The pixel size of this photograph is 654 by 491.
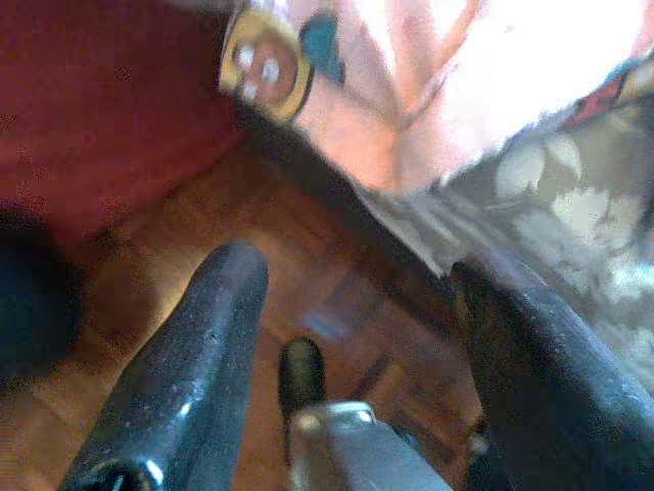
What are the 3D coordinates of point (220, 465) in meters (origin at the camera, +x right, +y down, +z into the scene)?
(-0.017, 0.035, 0.065)

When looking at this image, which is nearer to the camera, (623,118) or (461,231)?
(623,118)

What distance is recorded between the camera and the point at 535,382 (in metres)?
0.065

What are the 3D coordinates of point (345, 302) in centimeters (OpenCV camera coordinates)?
(3.1, 9.8, 68.6)

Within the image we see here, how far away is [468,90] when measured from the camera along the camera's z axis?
0.255 m

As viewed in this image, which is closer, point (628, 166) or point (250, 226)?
point (628, 166)

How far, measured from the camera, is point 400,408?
0.670 meters

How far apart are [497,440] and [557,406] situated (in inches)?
0.91

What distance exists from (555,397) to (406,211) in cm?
38.9

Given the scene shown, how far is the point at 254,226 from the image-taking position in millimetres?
686

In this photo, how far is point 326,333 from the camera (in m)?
0.672

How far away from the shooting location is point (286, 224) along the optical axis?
693 millimetres

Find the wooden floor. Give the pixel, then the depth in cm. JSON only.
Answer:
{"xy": [184, 235], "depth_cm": 66.7}

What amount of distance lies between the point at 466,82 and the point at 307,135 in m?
0.155

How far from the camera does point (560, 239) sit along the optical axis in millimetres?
344

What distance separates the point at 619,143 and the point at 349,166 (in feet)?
0.661

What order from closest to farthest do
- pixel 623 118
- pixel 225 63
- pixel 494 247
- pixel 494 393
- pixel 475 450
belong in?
pixel 494 393
pixel 623 118
pixel 225 63
pixel 494 247
pixel 475 450

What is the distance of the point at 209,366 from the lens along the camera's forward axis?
0.200ft
